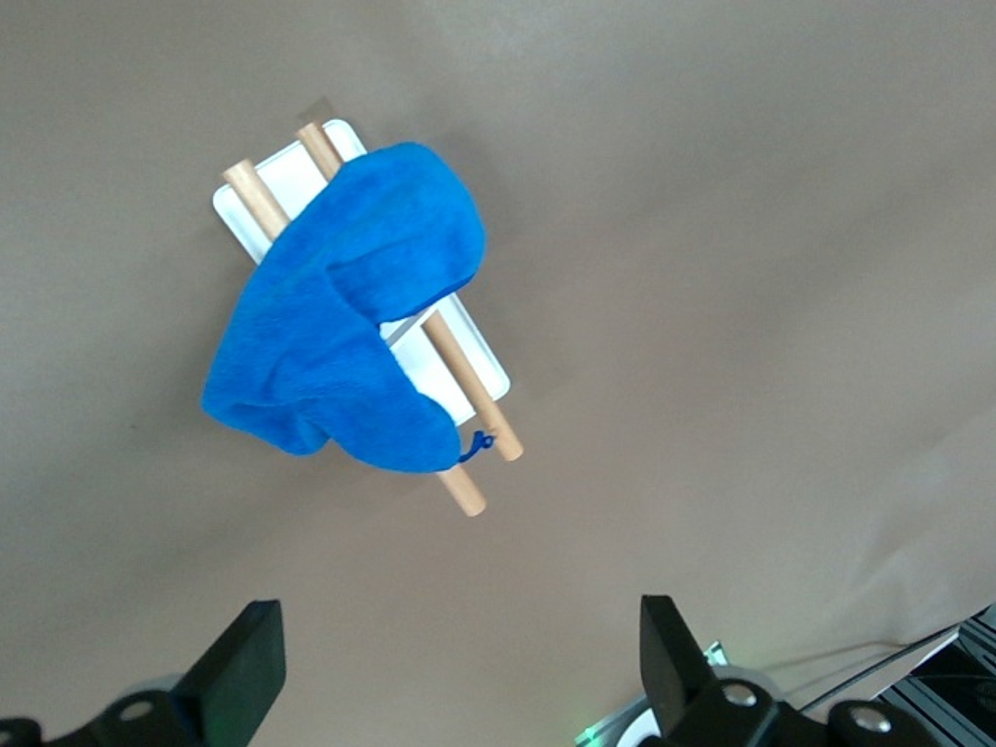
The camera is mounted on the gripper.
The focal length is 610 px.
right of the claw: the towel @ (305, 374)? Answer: no
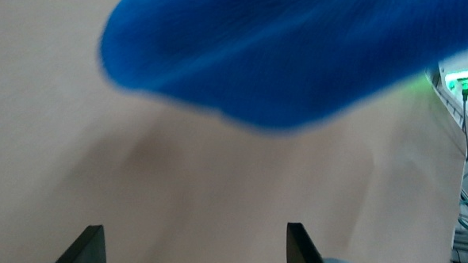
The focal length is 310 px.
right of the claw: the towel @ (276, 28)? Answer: yes
